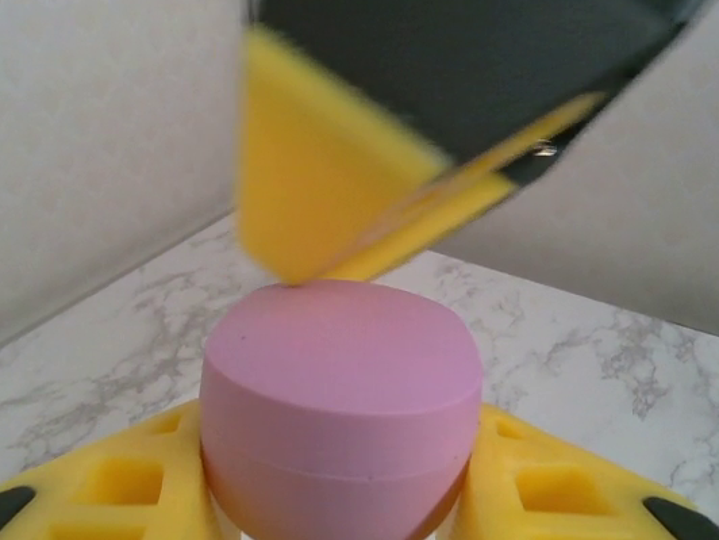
distance from the purple-pink case near column 339, row 383 to pixel column 598, row 497 is roughly 1.3 inches
Going straight from pixel column 460, row 245 to pixel column 534, row 245 covers 4.3 inches.
Of the purple-pink case near column 339, row 383 and pixel column 333, row 237, the one farther from the camera is pixel column 333, row 237.
Along the camera's viewing axis, pixel column 175, row 279 is 26.4 inches out.
